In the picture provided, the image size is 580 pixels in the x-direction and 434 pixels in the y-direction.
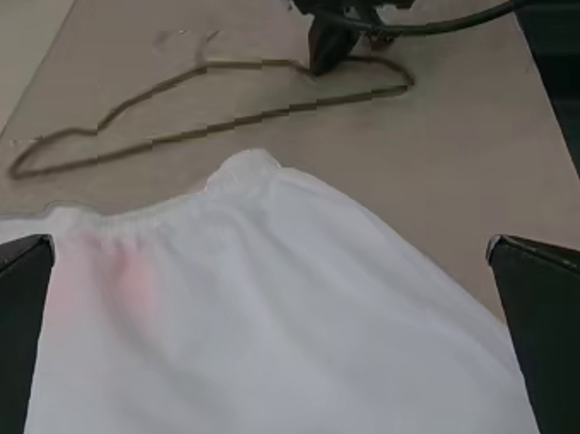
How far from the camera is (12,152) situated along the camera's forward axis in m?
0.49

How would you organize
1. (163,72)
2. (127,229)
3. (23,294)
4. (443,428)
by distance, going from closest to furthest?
1. (23,294)
2. (443,428)
3. (127,229)
4. (163,72)

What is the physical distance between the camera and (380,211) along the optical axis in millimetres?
350

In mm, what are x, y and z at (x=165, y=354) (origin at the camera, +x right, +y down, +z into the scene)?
(-58, 64, 308)

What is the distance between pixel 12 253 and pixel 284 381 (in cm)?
21.3

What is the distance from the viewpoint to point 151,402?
29.0 cm

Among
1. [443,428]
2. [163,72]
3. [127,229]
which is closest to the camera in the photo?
[443,428]

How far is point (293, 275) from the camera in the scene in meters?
0.32

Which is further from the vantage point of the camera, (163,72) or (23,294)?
(163,72)

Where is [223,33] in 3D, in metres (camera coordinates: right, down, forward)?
(-0.053, -0.147, 0.536)

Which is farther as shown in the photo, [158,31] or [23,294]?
[158,31]

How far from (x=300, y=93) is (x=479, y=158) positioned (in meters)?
0.14

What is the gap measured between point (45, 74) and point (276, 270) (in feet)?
1.18

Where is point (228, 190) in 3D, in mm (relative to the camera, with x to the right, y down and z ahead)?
(-35, -15, 379)

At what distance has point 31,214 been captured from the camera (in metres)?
0.42

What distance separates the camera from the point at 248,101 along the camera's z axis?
45.4 centimetres

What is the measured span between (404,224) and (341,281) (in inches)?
1.87

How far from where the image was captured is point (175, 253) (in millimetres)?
354

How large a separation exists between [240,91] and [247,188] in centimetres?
11.8

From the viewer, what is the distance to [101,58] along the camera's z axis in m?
0.57

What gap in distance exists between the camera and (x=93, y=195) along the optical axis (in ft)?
1.40

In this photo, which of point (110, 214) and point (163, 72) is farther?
point (163, 72)

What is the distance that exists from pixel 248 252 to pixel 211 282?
0.03m
